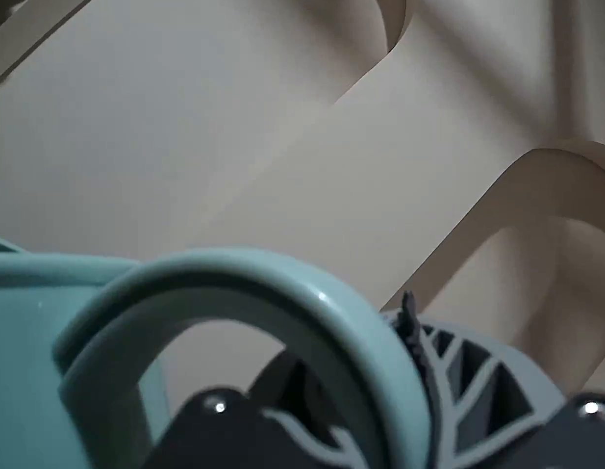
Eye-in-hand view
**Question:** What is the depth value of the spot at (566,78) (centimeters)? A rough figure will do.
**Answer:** about 136 cm

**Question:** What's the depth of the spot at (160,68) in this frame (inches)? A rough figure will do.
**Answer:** about 58 in

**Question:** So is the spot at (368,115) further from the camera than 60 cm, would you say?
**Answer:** yes

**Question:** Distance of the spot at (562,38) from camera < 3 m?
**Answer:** yes

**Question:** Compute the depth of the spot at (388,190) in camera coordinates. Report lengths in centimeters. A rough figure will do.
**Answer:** about 135 cm

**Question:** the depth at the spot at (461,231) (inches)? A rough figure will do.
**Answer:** about 61 in

